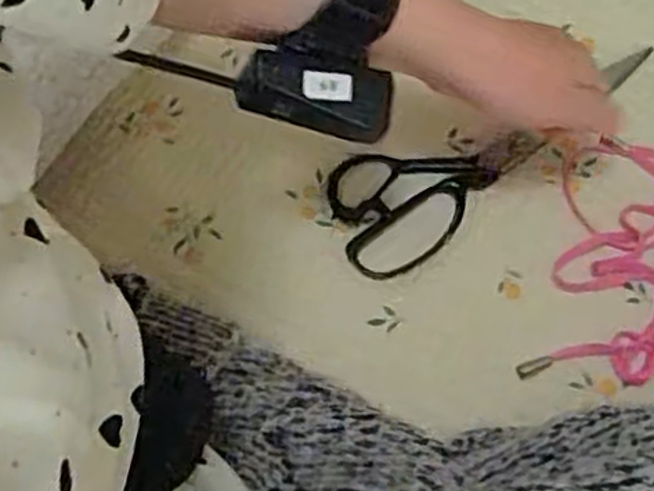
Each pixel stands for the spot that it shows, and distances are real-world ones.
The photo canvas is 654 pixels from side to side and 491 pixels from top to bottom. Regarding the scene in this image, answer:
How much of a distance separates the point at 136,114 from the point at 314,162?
0.368 ft

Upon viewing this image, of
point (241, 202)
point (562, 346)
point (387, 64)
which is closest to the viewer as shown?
point (387, 64)

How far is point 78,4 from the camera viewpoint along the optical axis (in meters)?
0.25

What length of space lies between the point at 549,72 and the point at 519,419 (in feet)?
0.61

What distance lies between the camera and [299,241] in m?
0.54

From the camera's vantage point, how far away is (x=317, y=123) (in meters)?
0.42

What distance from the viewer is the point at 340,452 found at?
0.45 m

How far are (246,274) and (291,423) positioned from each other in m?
0.11

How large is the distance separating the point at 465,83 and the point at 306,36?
8.9cm

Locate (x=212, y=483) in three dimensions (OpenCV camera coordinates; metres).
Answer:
(-0.046, 0.098, 0.384)

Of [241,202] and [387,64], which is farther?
[241,202]

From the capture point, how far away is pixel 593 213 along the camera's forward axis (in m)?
0.53

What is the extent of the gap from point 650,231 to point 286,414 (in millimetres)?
237

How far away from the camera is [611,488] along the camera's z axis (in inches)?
15.44

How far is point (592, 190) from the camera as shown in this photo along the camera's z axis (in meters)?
0.53

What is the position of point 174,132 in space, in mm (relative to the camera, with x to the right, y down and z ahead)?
(-92, -70, 561)

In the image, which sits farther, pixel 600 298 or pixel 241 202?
pixel 241 202

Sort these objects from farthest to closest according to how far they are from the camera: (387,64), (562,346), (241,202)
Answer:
(241,202), (562,346), (387,64)

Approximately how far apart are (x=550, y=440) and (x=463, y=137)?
21.2cm

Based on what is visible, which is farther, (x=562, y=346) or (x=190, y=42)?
(x=190, y=42)

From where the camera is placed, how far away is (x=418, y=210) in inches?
21.31

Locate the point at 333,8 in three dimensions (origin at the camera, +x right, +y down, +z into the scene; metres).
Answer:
(0.004, -0.108, 0.407)

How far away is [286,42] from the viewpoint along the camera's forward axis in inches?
16.07
